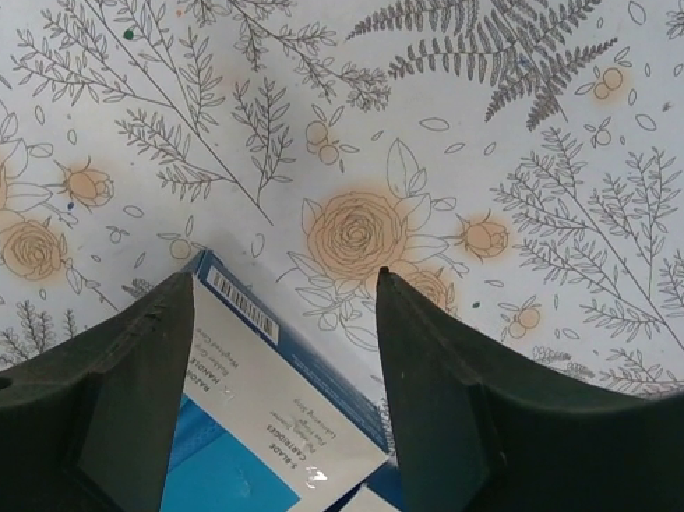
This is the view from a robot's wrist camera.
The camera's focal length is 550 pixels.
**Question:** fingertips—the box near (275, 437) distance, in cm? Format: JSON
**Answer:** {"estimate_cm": 10.2}

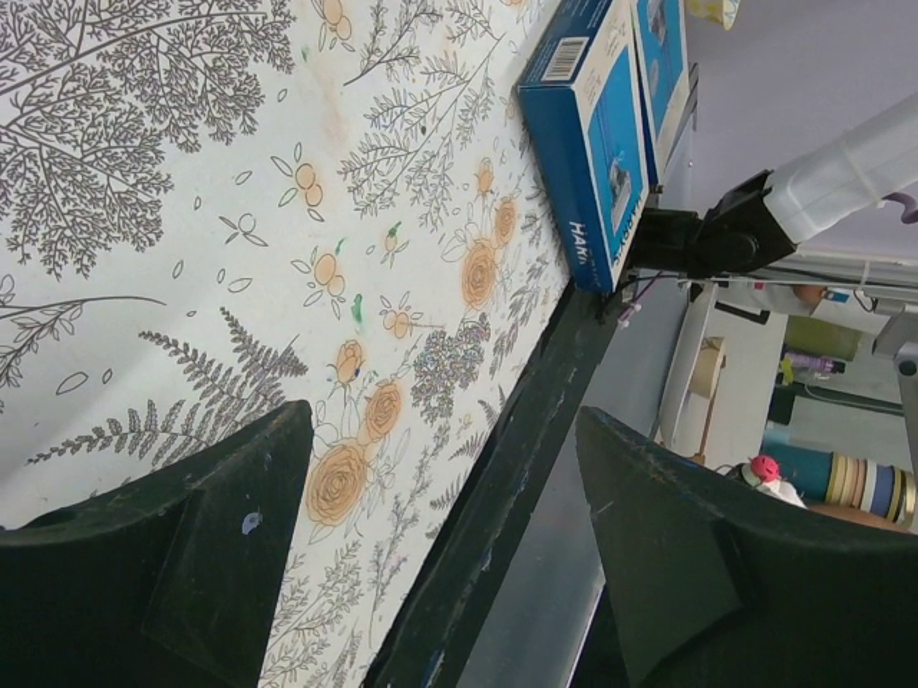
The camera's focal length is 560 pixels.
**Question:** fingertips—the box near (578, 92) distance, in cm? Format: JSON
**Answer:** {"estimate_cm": 24.5}

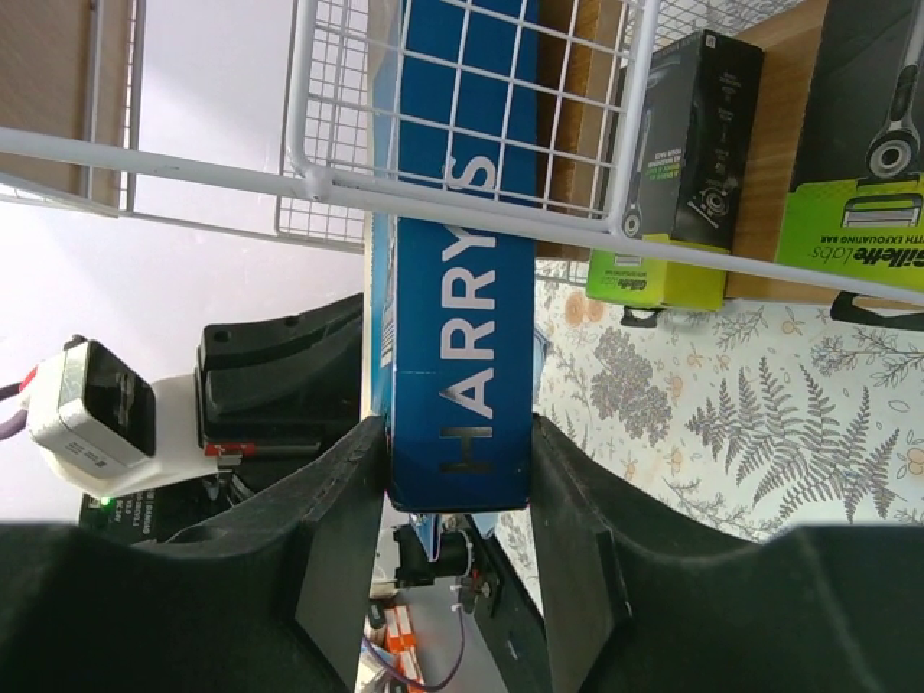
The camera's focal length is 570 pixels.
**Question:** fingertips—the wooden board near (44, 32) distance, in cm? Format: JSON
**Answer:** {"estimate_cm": 23.3}

